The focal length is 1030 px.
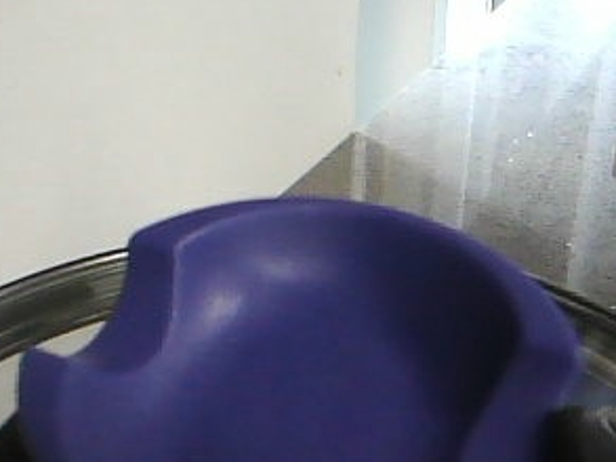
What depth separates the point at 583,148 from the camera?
84.4 cm

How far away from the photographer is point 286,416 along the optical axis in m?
0.124

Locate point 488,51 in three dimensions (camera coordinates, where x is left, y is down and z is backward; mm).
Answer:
(-181, -180, -1033)

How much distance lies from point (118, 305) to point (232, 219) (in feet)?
0.061

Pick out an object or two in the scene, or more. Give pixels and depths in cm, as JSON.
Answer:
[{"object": "purple-blue knob", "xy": [305, 412], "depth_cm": 12.5}]

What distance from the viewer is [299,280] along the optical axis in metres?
0.137

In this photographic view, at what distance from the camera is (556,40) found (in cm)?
106.1

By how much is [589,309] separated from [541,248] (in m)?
0.500

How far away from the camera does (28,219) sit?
1.696 feet

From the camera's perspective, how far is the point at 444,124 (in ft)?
2.879

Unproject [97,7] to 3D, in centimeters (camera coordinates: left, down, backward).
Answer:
(10.7, -11.4, -52.1)

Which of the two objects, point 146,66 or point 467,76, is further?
point 467,76

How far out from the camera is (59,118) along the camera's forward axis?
0.517 meters

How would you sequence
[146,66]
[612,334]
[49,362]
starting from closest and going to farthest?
[49,362], [612,334], [146,66]

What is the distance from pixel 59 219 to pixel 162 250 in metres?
0.423

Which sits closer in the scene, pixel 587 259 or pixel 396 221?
pixel 396 221

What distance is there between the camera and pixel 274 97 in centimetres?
72.4

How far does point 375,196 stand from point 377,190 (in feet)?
0.037
